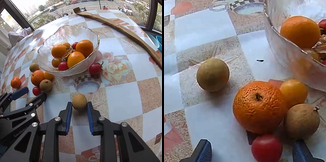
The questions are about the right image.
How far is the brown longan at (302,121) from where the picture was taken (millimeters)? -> 109 mm
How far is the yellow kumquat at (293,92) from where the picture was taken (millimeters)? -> 123 mm
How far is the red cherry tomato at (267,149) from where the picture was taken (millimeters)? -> 107 mm
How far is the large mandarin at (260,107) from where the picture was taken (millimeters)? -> 107 mm
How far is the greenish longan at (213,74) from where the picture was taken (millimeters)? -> 127 mm
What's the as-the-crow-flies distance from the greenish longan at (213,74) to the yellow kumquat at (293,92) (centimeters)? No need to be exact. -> 6 cm
